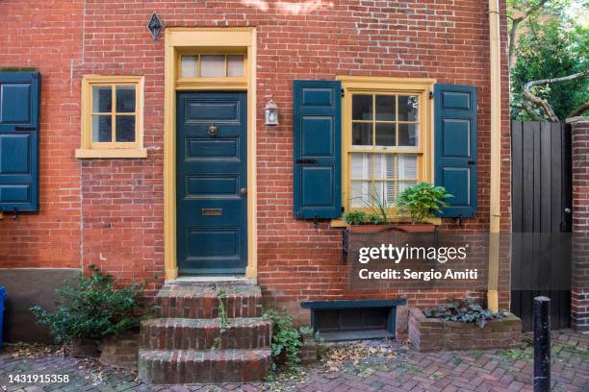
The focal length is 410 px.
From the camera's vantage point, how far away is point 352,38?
4.87 m

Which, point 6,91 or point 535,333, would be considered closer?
point 535,333

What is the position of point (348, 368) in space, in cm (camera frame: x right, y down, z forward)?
(55, 175, 414)

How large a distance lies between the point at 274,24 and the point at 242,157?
1599 millimetres

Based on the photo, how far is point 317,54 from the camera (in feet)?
15.8

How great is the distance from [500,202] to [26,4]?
20.1 ft

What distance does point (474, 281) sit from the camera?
16.3 feet

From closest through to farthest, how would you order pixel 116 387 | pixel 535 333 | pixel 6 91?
pixel 535 333 → pixel 116 387 → pixel 6 91

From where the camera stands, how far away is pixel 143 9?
4734 mm

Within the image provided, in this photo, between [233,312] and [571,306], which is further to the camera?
[571,306]

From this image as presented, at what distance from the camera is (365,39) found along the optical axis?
489 cm

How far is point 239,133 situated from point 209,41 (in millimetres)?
1103

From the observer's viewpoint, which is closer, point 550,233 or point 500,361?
point 500,361

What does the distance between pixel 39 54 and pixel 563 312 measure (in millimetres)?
7117

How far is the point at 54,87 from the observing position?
470 centimetres

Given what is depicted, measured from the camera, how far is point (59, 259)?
4.69 m

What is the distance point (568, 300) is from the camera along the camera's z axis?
205 inches

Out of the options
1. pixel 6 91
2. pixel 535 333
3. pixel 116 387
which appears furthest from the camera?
pixel 6 91

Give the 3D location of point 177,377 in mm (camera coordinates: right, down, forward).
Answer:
(-1084, 1682, 3789)

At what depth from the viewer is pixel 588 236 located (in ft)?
16.7

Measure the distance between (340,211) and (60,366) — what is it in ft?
11.1

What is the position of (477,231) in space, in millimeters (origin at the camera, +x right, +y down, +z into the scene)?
(2247, 430, 5008)

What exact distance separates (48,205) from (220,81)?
2.45m
